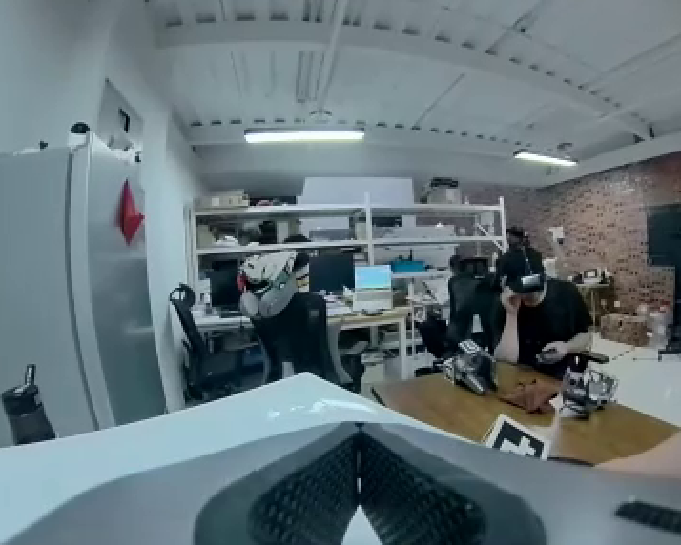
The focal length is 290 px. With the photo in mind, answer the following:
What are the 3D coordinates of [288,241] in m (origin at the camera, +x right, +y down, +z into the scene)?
(-0.611, -0.376, 3.396)

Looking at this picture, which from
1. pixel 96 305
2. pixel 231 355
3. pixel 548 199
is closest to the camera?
pixel 96 305

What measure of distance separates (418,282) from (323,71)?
2.432 m

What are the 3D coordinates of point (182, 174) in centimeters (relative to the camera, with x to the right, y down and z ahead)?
(-170.4, -106.3, 284.0)

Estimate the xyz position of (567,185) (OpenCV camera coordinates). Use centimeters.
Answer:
(378.3, -150.4, 396.3)

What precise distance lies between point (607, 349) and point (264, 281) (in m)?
3.971

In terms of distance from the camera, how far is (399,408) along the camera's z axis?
31.19 inches

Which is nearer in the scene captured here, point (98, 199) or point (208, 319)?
point (98, 199)

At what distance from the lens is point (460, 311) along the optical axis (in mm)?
2404

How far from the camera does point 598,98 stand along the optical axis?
222.3 cm

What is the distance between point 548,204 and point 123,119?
5.768m

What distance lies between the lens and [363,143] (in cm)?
368.9

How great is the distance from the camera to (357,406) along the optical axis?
0.298 metres

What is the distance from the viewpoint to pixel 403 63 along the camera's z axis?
7.279ft

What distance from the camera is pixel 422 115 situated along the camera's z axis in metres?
3.172

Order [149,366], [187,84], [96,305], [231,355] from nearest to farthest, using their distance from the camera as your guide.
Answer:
[96,305] → [149,366] → [231,355] → [187,84]

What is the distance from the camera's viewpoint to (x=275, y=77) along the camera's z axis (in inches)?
93.04

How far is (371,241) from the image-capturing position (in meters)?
3.348

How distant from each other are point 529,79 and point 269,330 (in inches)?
118.51

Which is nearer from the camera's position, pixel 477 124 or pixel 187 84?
pixel 187 84

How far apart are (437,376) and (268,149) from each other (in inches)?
135.33

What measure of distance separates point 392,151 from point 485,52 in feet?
6.212
